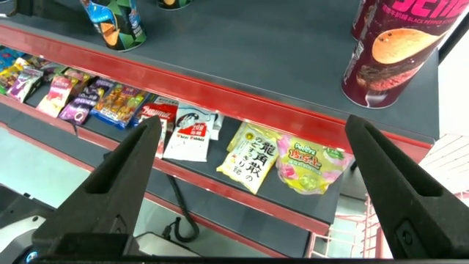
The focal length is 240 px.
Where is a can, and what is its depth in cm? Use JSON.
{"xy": [411, 23], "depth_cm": 19.0}
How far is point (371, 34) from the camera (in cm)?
21.7
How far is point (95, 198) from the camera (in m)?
0.074
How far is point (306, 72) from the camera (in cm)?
31.1
